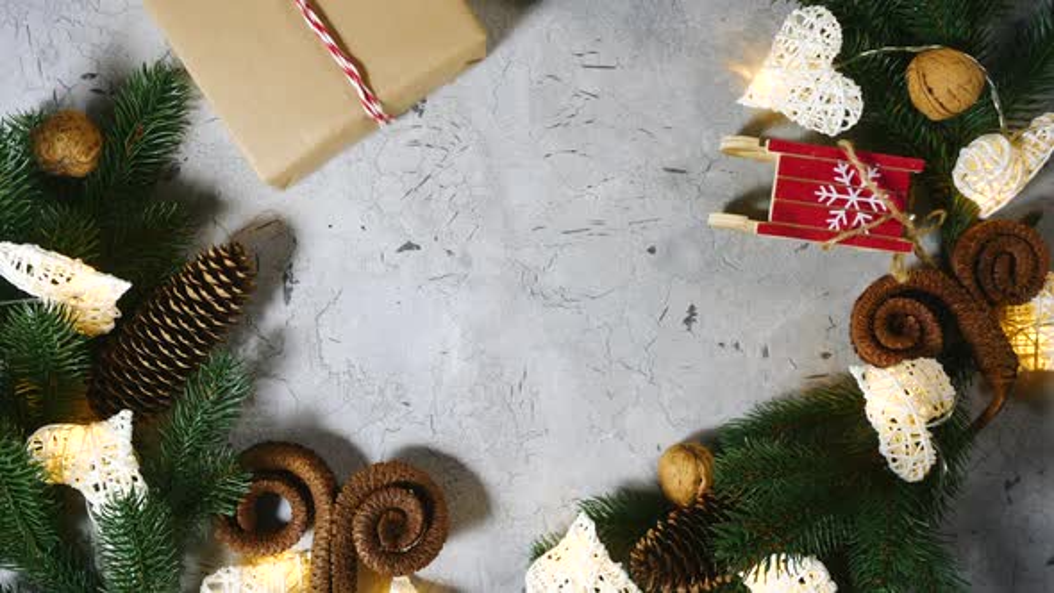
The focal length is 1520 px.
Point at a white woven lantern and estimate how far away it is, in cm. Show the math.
Location: (808, 75)
Endpoints: (794, 11), (820, 133)
Size in pixels = √((820 - 794)² + (133 - 11)²) = 125 px
True size ≈ 5.8 cm
Depth = focal length × true size / size in pixels = 1520 × 5.8 / 125 = 70.5 cm
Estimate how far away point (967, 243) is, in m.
0.71
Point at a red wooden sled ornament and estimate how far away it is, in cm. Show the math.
Location: (826, 195)
Endpoints: (722, 150), (906, 208)
Size in pixels = √((906 - 722)² + (208 - 150)²) = 193 px
True size ≈ 9.1 cm
Depth = focal length × true size / size in pixels = 1520 × 9.1 / 193 = 71.7 cm
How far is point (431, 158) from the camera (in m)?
0.76
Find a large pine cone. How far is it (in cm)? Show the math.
Location: (172, 333)
Endpoints: (99, 415), (245, 254)
Size in pixels = √((245 - 99)² + (415 - 254)²) = 217 px
True size ≈ 10.3 cm
Depth = focal length × true size / size in pixels = 1520 × 10.3 / 217 = 72.1 cm
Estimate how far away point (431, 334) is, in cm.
75.6
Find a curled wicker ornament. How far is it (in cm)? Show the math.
Location: (928, 327)
Endpoints: (858, 299), (1017, 363)
Size in pixels = √((1017 - 858)² + (363 - 299)²) = 171 px
True size ≈ 8.0 cm
Depth = focal length × true size / size in pixels = 1520 × 8.0 / 171 = 71.1 cm
